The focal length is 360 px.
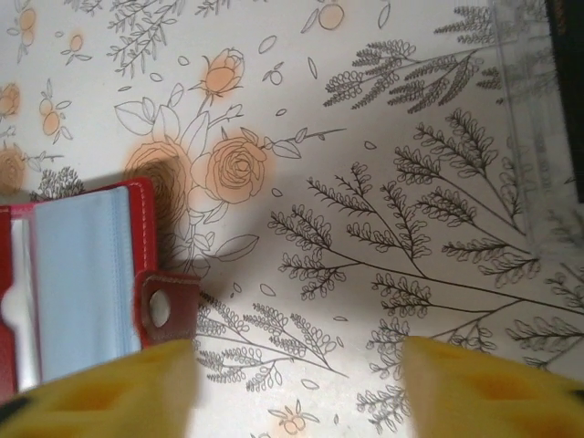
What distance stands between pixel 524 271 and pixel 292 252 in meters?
0.073

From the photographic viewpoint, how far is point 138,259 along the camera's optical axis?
0.450 ft

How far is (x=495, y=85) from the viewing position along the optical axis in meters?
0.106

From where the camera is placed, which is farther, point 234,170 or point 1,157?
point 1,157

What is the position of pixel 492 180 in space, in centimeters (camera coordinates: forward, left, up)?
(10.6, -5.9, 1.2)

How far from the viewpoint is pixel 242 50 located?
13.9 cm

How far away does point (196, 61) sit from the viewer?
148 mm

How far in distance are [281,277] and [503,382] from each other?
0.078 metres

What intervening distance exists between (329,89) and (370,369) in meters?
0.097

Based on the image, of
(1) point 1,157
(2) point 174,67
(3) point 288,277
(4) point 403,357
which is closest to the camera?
(4) point 403,357

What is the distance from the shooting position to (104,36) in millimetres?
168

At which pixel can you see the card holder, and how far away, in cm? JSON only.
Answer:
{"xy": [78, 275], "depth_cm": 14.9}

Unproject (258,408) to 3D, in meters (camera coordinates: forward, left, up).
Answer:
(0.136, 0.014, -0.073)

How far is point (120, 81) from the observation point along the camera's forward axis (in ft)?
0.537

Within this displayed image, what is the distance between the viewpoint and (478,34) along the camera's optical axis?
10.8cm

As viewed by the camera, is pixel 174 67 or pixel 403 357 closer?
pixel 403 357

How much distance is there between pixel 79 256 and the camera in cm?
14.9

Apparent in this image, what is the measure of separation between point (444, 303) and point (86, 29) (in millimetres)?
201

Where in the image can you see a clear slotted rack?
(534, 137)
